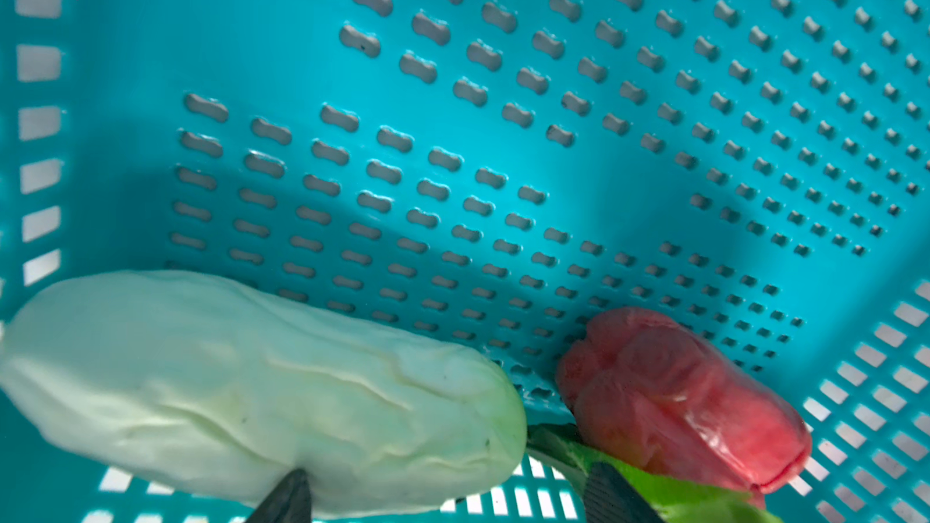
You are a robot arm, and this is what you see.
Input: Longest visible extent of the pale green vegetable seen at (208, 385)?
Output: Approximately 4.8 in.
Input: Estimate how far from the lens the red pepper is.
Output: Its depth is about 4.4 in.
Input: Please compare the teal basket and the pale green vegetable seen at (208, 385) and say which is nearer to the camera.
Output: The pale green vegetable is closest.
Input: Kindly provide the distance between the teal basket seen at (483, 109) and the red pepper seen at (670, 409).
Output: Roughly 3.8 in.
